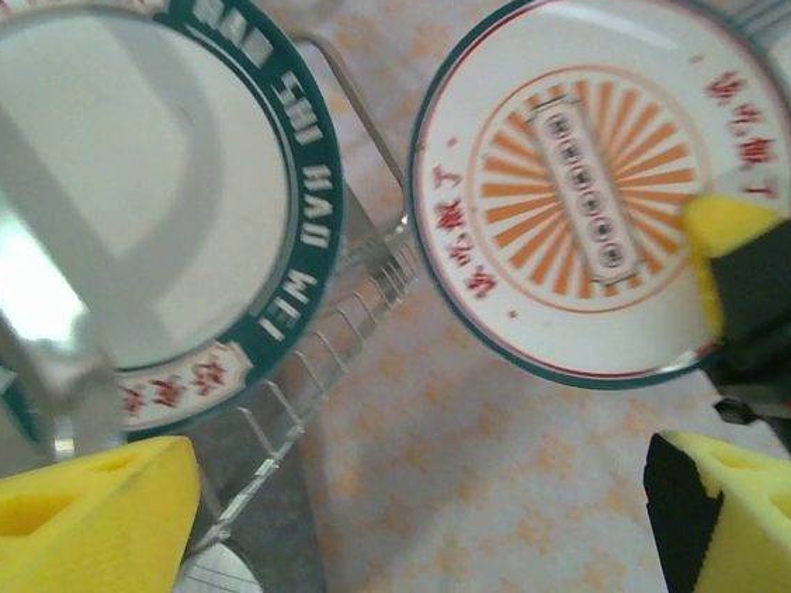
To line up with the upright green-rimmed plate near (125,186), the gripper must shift left.
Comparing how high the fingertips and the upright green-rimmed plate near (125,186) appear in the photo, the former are lower.
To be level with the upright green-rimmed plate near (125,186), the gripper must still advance 5.0 inches.
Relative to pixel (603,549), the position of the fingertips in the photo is higher.
